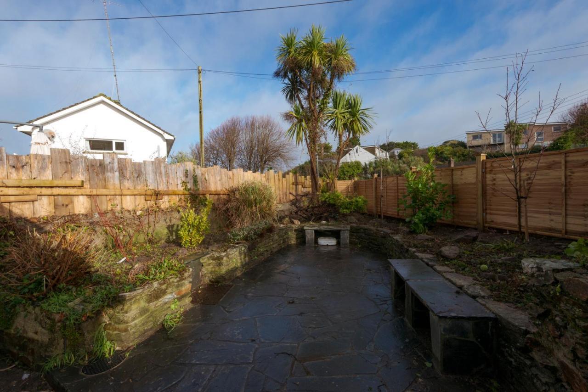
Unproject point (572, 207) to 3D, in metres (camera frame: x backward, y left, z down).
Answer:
(-3.25, -3.39, 0.14)

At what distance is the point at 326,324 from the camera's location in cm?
269

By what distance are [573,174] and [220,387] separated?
444cm

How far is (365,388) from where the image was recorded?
177 centimetres

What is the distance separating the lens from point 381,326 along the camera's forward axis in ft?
8.63

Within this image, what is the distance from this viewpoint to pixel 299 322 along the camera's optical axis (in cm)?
272

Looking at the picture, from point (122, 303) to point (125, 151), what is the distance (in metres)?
9.73

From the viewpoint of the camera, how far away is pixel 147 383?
1.88 m

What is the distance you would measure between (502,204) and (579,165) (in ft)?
3.80

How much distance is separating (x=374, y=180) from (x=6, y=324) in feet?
27.9

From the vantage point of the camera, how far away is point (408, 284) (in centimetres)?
259

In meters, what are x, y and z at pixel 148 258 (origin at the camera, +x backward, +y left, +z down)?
(-3.35, 1.82, 0.78)

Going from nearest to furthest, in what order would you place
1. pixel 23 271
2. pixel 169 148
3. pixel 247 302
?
pixel 23 271, pixel 247 302, pixel 169 148

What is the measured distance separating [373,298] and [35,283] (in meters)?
3.45

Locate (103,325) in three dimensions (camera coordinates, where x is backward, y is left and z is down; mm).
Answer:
(-2266, 1617, 1096)

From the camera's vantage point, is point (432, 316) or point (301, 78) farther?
point (301, 78)

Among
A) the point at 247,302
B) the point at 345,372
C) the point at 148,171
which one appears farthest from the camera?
the point at 148,171

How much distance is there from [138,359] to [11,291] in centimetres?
129

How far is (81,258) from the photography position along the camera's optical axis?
258 centimetres

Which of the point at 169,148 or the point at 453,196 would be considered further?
the point at 169,148

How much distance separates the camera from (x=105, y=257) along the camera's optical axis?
10.6ft

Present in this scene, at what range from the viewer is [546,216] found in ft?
11.6

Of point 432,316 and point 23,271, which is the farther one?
point 23,271
